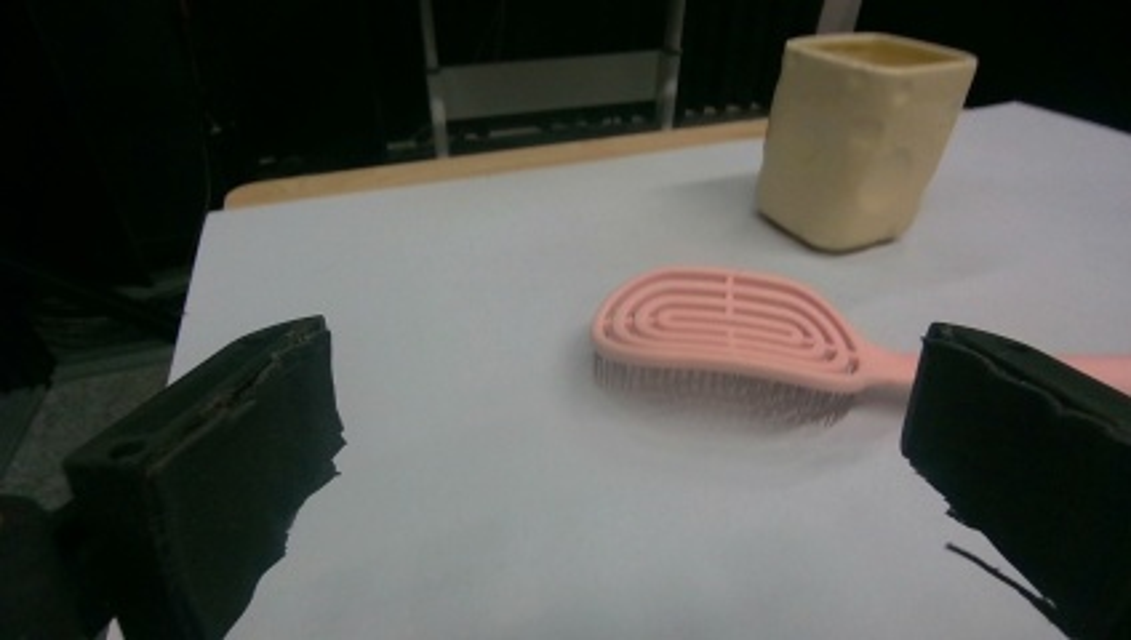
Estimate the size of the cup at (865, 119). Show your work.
Real size ≈ 14.1 cm
Endpoints: (836, 249), (885, 36)
Size in pixels = √((885 − 836)² + (249 − 36)²) = 219 px
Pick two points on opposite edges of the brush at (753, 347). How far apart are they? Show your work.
Real size ≈ 6.1 cm
Endpoints: (742, 404), (768, 276)
Size in pixels = √((768 − 742)² + (404 − 276)²) = 131 px
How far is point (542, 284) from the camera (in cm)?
33.4
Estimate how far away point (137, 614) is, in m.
0.059
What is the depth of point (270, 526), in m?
0.072
